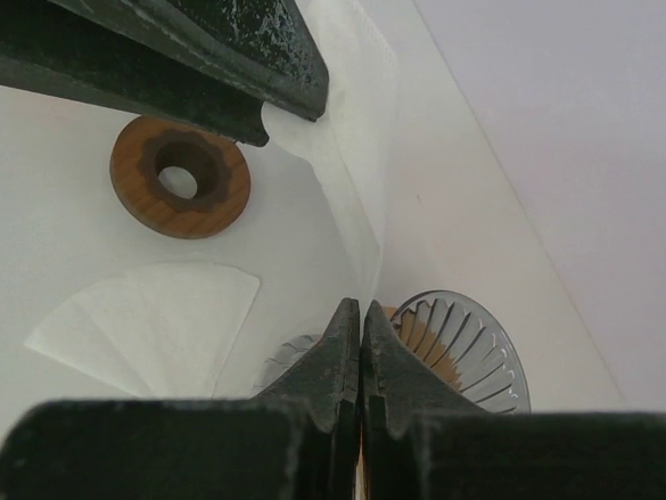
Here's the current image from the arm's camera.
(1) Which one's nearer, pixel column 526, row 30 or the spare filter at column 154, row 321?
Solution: the spare filter at column 154, row 321
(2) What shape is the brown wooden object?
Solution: A round ring
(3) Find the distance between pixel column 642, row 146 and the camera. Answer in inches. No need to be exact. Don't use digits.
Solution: twenty inches
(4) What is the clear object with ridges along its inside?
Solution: It looks like a ribbed coffee dripper.
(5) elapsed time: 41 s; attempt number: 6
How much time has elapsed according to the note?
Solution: 41 seconds
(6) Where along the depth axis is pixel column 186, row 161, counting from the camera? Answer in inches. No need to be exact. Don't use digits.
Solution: fifteen inches
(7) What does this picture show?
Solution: Dark gripper jaws hold a thin white paper filter above a white surface, with a ribbed clear dripper, a wooden ring and more white paper nearby.
